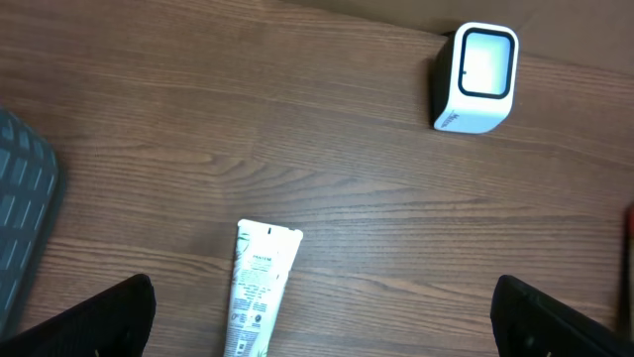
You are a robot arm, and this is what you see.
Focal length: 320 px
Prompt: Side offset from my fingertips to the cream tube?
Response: Left by 2.3in

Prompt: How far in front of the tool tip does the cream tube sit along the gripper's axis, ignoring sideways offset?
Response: 9.0in

